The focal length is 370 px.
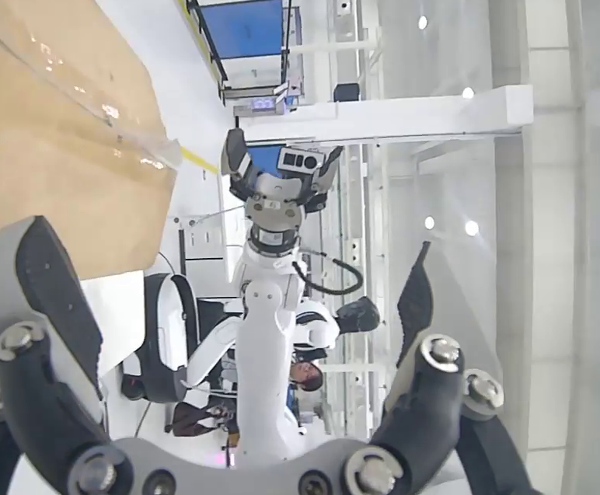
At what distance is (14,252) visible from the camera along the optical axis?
0.270 ft

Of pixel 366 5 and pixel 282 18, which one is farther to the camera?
pixel 366 5

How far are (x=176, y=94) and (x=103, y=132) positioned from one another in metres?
3.317

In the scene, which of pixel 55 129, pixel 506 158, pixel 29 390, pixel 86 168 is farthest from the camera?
pixel 506 158

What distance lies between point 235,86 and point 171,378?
15.003ft

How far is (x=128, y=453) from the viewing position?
6.0 centimetres

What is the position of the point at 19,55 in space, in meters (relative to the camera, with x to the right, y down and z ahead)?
(-0.155, -0.107, 0.174)

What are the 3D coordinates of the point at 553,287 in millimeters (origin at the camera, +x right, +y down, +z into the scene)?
(3263, 523, 5300)

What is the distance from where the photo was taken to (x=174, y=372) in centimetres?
190.1

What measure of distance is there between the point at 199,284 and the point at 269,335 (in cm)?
249.4

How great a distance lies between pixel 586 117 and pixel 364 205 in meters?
3.211

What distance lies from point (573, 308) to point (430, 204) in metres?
2.509

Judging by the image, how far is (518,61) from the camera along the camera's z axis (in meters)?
5.041

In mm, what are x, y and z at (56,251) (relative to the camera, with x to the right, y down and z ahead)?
(-70, 2, 96)

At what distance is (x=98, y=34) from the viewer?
27.7cm

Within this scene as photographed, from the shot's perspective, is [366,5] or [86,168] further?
[366,5]

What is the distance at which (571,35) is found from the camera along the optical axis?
4707 mm

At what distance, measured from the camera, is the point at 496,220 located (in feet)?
18.574

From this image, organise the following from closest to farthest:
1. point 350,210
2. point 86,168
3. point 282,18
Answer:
point 86,168 < point 282,18 < point 350,210

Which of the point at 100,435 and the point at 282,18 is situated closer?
the point at 100,435

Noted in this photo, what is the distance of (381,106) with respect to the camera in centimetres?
558.7

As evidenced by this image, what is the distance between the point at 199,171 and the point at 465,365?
4.207m

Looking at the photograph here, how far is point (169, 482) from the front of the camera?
60 millimetres
